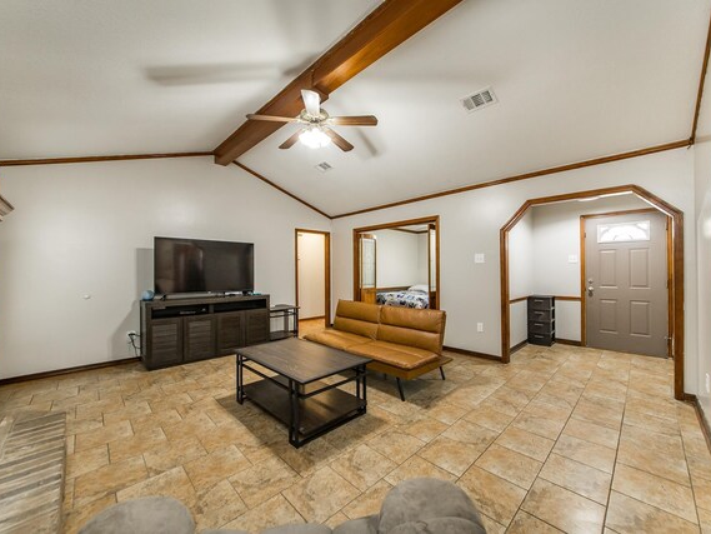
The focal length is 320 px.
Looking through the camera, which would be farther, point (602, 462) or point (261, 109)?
point (261, 109)

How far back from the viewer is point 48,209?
12.9 ft

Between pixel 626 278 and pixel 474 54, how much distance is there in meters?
4.09

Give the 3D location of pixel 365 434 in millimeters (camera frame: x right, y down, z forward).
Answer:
(83, 1302, 2464)

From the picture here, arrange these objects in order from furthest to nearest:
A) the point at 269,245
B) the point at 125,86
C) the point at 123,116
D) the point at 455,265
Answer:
1. the point at 269,245
2. the point at 455,265
3. the point at 123,116
4. the point at 125,86

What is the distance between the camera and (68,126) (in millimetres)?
3280

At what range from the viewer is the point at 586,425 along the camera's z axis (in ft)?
8.32

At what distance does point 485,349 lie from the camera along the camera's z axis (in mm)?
4383

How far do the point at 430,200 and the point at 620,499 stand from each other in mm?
4094

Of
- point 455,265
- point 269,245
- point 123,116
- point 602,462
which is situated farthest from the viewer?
point 269,245

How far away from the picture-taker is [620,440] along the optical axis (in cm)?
231

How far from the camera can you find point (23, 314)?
3.82 m

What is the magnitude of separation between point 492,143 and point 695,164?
1.78 metres

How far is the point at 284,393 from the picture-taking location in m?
3.01

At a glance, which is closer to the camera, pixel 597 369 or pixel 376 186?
pixel 597 369

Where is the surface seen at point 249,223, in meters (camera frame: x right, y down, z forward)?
(-1.85, -0.77, 5.62)

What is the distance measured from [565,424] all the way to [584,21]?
3.00 metres

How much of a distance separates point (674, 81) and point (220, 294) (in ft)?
18.5

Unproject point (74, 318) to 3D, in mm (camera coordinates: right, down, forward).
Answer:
(-3522, 643, 4109)

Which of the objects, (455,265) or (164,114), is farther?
(455,265)

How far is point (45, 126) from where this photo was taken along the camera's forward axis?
126 inches

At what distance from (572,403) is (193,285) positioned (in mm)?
4844

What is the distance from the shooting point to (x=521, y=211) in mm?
4034
